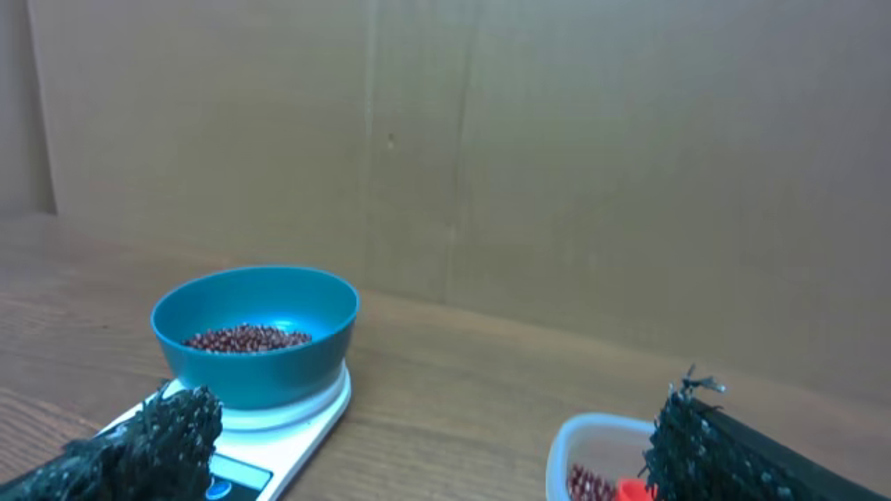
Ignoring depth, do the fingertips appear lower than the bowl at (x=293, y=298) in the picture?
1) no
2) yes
2) yes
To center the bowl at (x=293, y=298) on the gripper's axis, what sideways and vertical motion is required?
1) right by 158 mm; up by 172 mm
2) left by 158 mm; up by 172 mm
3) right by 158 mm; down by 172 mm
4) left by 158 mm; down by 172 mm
4) left by 158 mm; down by 172 mm
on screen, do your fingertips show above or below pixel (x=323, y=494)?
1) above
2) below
1) above
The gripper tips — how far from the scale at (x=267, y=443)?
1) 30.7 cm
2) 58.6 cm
1) 30.7 cm
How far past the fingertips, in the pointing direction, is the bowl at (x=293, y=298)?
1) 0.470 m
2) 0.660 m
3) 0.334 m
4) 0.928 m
3) 0.334 m
